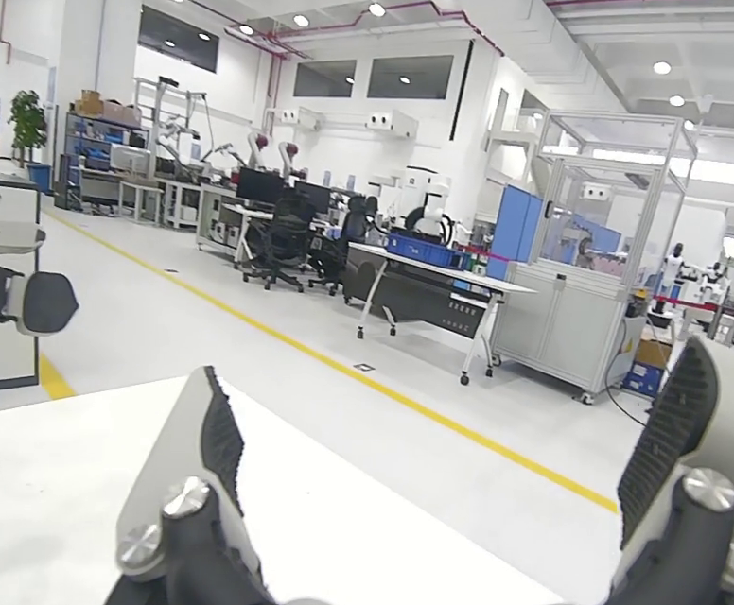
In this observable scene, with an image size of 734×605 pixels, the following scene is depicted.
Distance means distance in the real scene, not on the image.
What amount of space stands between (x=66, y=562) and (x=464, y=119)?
7084mm

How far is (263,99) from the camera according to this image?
7510 mm

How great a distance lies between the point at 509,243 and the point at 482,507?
473.1 centimetres

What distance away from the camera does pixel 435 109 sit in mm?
6729

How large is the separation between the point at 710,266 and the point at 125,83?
7424 mm

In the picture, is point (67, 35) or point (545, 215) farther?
point (67, 35)

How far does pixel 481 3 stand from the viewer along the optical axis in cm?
464.9

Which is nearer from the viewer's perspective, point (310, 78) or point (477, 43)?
point (477, 43)

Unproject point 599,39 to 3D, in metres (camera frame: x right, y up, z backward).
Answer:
(2.806, 3.199, -5.252)

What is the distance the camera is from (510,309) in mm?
3368

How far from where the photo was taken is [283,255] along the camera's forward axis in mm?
5360

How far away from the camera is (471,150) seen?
663.5 cm

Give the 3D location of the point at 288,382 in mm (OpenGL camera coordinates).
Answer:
(-440, -470, -2719)

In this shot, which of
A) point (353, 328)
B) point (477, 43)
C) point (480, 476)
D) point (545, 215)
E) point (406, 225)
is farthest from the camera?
point (477, 43)

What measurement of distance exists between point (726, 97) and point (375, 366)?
6051mm

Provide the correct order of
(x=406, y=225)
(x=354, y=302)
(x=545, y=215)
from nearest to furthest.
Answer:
(x=545, y=215) → (x=406, y=225) → (x=354, y=302)

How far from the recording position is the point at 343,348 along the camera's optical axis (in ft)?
11.275

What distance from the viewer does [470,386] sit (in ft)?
9.963

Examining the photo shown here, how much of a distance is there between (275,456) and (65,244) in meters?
5.529

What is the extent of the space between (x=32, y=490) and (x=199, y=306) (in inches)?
135.53

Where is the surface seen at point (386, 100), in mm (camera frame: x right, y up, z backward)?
(347, 3039, -6949)

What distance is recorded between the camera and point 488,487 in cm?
189.5

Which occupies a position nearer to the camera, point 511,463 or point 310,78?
point 511,463
